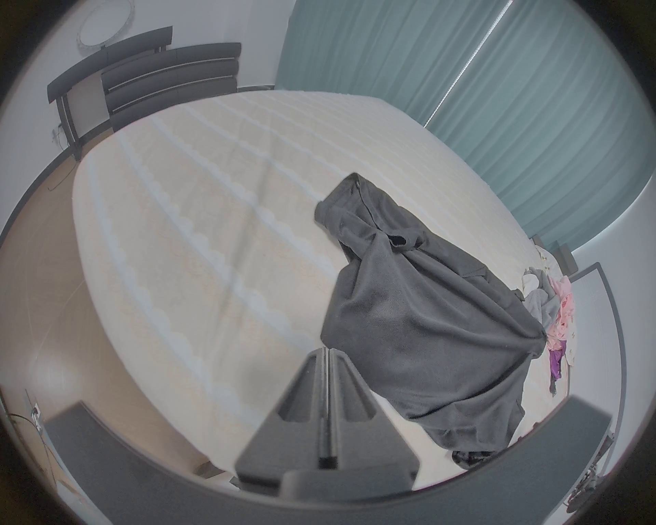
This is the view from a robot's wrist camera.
depth excess of the spot at pixel column 215, row 126 over the spot at pixel column 206, row 173 - 53 mm
depth excess of the spot at pixel column 471, row 232 over the spot at pixel column 453, row 322 - 170 mm
depth excess of the spot at pixel column 323, row 202 over the spot at pixel column 204, row 291 - 81 mm
viewer distance to the spot at pixel column 297, row 102 - 398 mm
Euclidean the spot at pixel column 323, row 202–the spot at pixel column 204, row 291 - 167 mm
the spot at pixel column 453, row 322 to the spot at pixel column 297, row 102 straight line - 623 mm
estimated 3D distance, the spot at pixel column 471, row 232 to the spot at pixel column 206, row 173 - 540 mm
